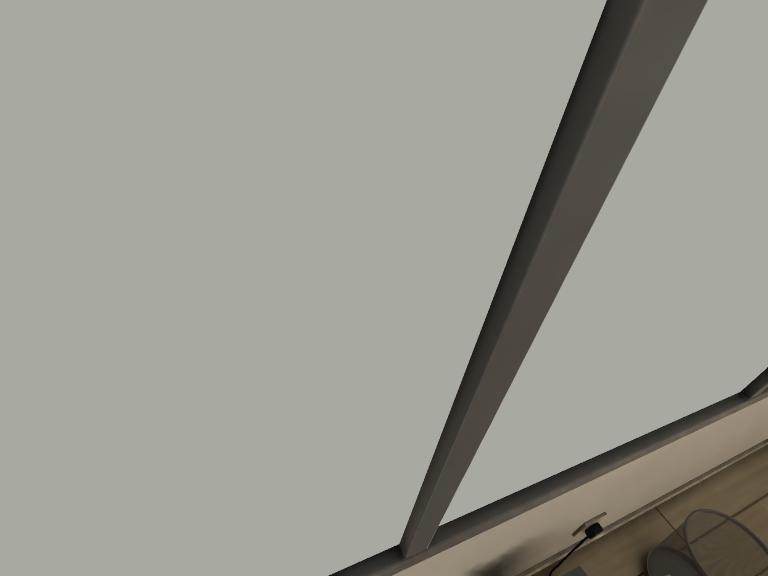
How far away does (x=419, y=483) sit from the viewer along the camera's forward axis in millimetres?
355

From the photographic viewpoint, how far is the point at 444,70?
127mm

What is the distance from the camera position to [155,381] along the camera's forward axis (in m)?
0.16

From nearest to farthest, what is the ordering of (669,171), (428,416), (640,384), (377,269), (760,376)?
1. (377,269)
2. (669,171)
3. (428,416)
4. (640,384)
5. (760,376)

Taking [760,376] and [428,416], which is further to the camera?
[760,376]

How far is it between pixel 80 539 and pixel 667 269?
396 mm

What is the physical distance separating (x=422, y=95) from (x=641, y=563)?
6.022 feet

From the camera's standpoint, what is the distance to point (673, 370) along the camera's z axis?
0.45 metres

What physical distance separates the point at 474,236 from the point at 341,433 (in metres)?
0.15

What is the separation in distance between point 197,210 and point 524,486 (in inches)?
21.18

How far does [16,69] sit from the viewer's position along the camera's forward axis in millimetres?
89

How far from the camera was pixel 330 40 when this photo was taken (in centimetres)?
11.0

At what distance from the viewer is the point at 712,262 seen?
0.30 metres

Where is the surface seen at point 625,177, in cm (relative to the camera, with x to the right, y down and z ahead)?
(12.1, -5.5, 19.8)

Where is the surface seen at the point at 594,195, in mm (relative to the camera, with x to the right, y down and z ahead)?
(91, -40, 171)

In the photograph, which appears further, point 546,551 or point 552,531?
point 546,551

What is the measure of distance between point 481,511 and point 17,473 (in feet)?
1.54

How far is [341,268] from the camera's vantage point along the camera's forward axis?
0.533ft

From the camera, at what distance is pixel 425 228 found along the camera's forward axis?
16.7 cm

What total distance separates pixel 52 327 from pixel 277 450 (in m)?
0.14

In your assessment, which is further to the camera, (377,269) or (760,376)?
(760,376)

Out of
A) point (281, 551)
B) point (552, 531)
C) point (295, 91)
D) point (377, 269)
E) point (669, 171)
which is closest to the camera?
point (295, 91)

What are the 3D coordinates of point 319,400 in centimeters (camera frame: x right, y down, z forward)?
(-3.5, 6.1, 21.5)
